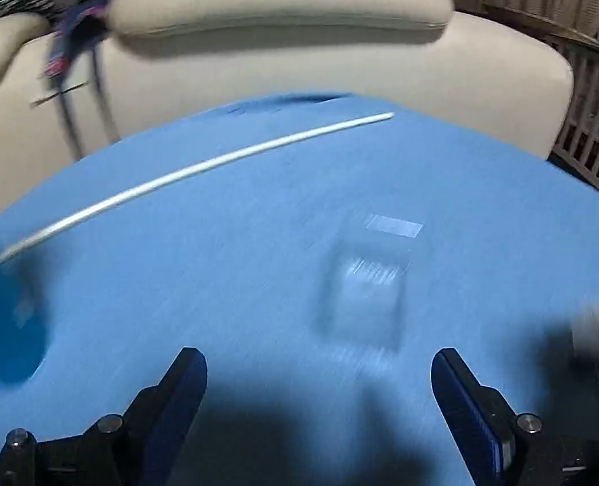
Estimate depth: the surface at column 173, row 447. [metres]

0.076 metres

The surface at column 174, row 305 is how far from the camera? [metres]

0.216 metres

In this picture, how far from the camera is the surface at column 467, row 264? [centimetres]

24.7 centimetres

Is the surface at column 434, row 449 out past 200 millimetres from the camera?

no

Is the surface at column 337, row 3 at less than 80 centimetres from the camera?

yes

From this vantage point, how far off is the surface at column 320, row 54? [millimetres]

466 millimetres

